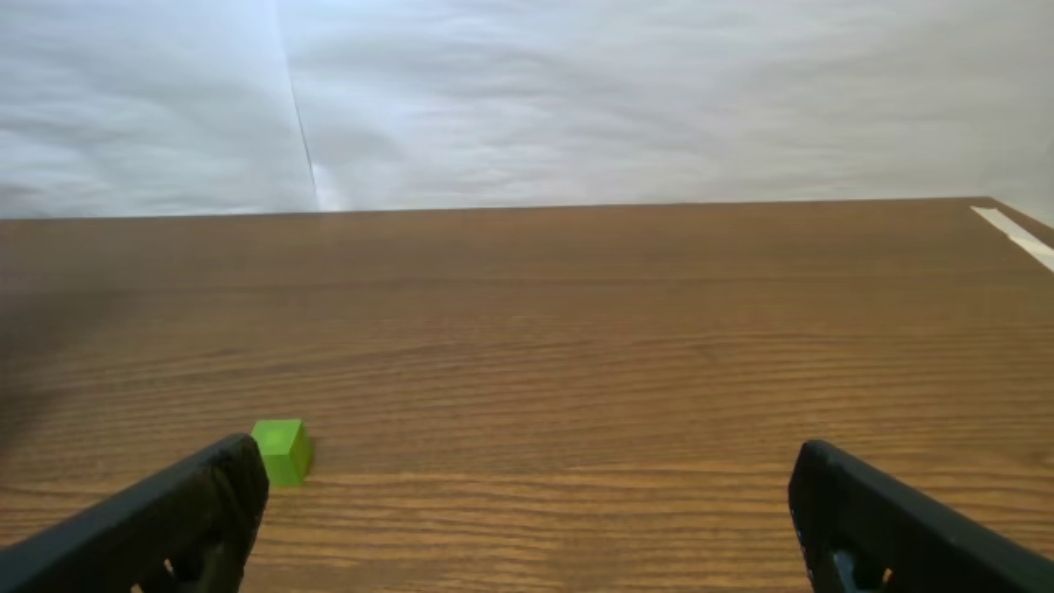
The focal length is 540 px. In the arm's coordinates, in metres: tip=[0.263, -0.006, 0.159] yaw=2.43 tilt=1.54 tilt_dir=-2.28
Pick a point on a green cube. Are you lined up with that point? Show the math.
Green cube: pixel (280, 435)
Spot straight below the gripper: below the picture
Gap right in the picture: about -0.144 m
Gap up in the picture: about 0.152 m
Picture right, in the arm's axes = (cos(yaw), sin(yaw)) = (cos(2.43), sin(2.43)) = (-0.757, 0.653)
Picture up, in the arm's axes = (-sin(yaw), cos(yaw)) = (-0.653, -0.757)
Move = gap right * picture right + gap up * picture up = -0.144 * (-0.757, 0.653) + 0.152 * (-0.653, -0.757) = (0.010, -0.209) m
New position = tip + move = (0.263, -0.006) + (0.010, -0.209) = (0.273, -0.215) m
Distance to move = sqrt(0.010^2 + (-0.209)^2) = 0.209 m
Lined up (within 0.02 m)? 0.209 >= 0.02, so no
